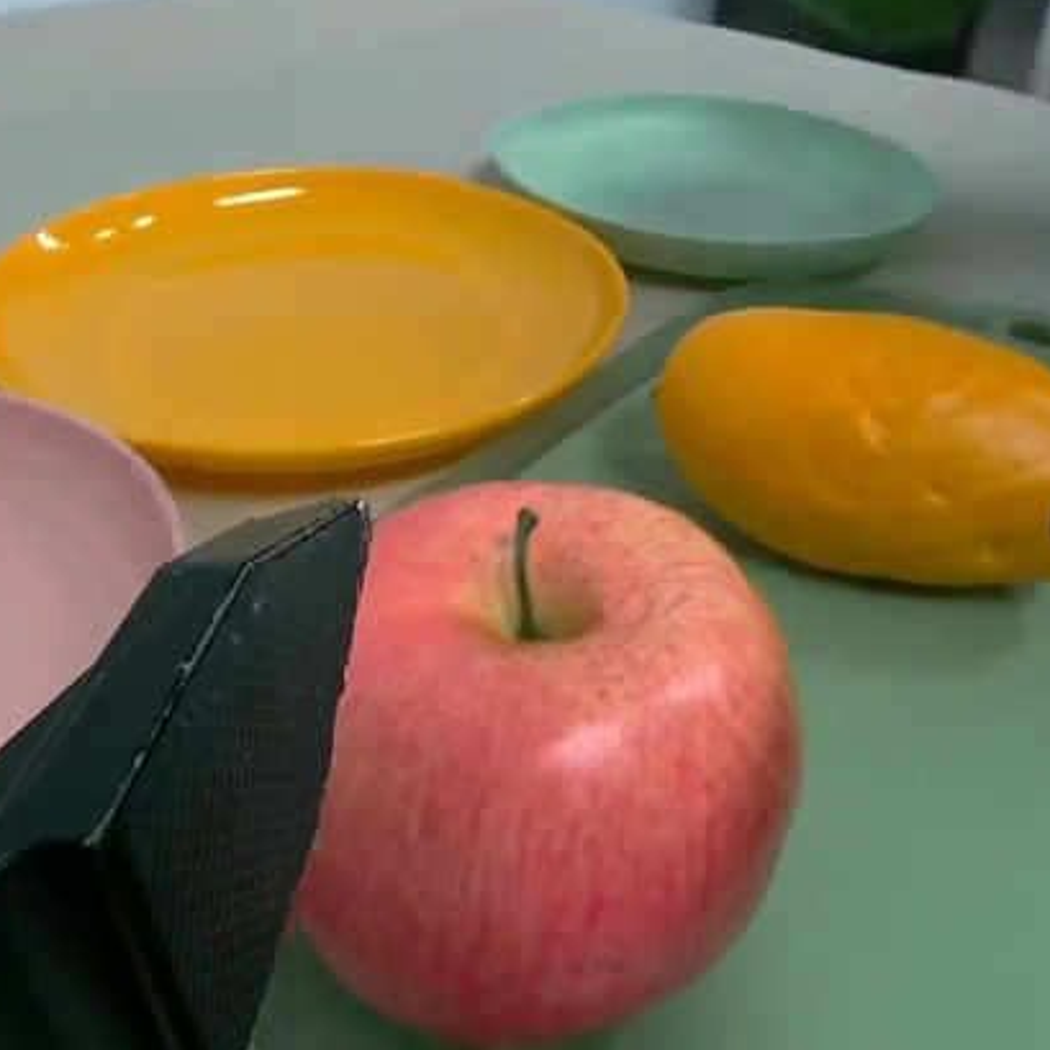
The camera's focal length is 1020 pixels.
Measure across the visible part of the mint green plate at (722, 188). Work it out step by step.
Actual size: about 17.9 cm
Opposite edges: (496, 163), (930, 212)
Size in the image = sqrt((930 - 496)^2 + (212 - 163)^2) = 437 px
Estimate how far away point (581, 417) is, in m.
0.290
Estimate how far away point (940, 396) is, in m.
0.215
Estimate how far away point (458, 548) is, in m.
0.143
